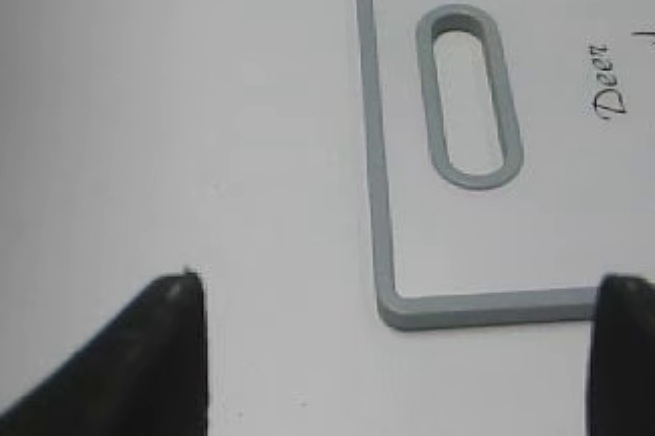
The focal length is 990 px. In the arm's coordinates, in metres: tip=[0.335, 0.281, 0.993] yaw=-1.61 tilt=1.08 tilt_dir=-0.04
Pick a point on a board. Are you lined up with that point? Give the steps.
Board: at (535, 239)
Going straight down, the gripper lands: below the picture
Gap right in the picture ≈ 0.062 m
Gap up in the picture ≈ 0.166 m
Picture right, in the arm's axes = (cos(yaw), sin(yaw)) = (cos(-1.61), sin(-1.61)) = (-0.039, -0.999)
Picture up, in the arm's axes = (-sin(yaw), cos(yaw)) = (0.999, -0.039)
Move = gap right × picture right + gap up × picture up = 0.062 × (-0.039, -0.999) + 0.166 × (0.999, -0.039) = (0.163, -0.068) m
New position = tip + move = (0.335, 0.281) + (0.163, -0.068) = (0.498, 0.213) m
Length of the move = √(0.163² + (-0.068)²) = 0.177 m
Lined up (within 0.02 m)? 0.177 ≥ 0.02, so no
